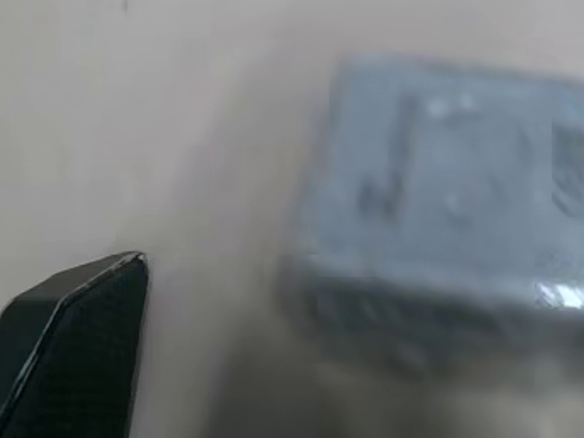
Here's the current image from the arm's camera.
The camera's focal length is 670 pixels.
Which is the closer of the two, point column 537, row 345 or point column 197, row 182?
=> point column 537, row 345
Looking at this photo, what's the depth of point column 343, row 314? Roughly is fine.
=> 91 millimeters
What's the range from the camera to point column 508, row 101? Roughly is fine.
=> 100 millimeters
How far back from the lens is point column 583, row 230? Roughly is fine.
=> 86 millimeters
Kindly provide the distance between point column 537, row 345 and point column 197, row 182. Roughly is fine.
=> 61 millimeters
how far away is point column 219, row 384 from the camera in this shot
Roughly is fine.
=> 94 millimeters
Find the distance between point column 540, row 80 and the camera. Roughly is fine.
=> 104 millimeters
